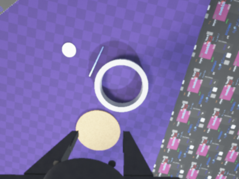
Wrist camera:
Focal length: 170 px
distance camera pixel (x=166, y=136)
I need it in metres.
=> I'd estimate 1.154 metres.
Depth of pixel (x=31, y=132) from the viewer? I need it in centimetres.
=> Pixel (x=31, y=132) sits about 34.9 centimetres away.
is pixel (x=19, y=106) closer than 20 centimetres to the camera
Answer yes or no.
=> no
